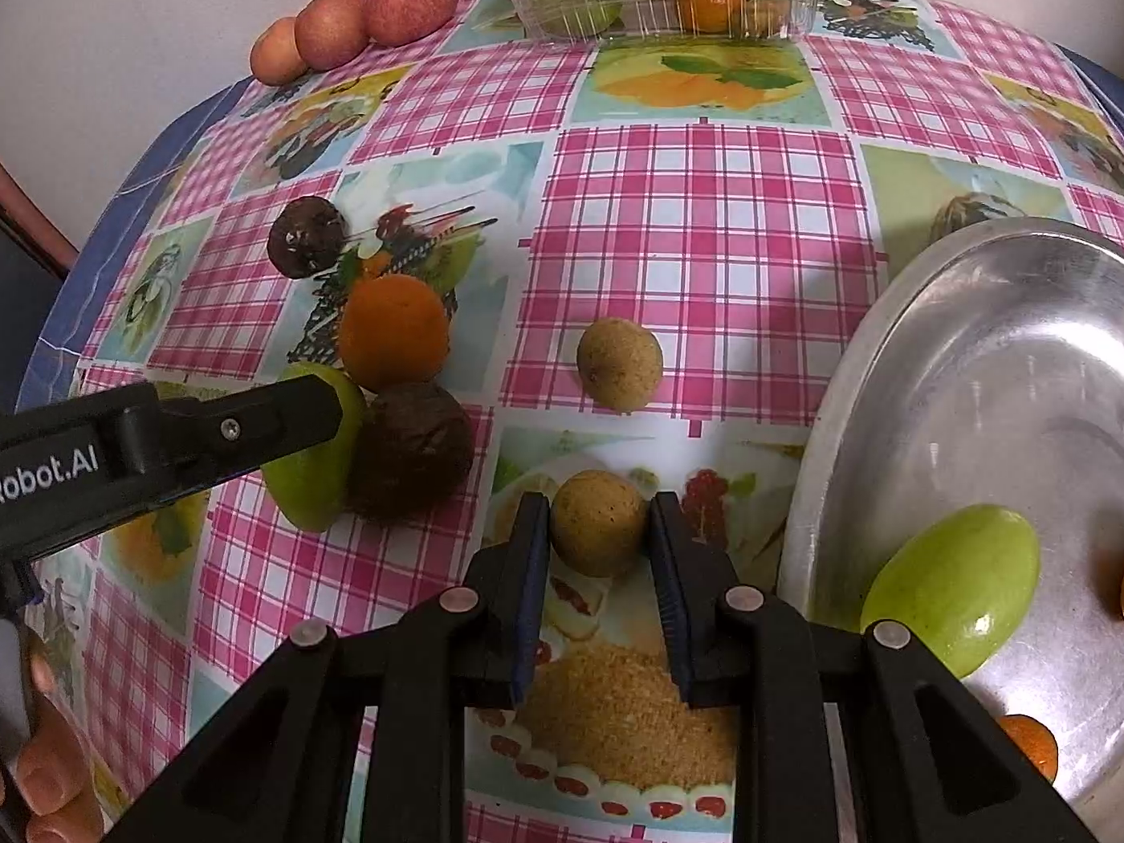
gripper opening for the small round tan-brown fruit at (620,356)	0.024 m
distance between the orange fruit at (392,338) and the green fruit at (959,584)	0.160 m
estimated depth of the orange fruit at (392,338)	0.138 m
the small round tan-brown fruit at (620,356) distance from viewpoint	0.130 m
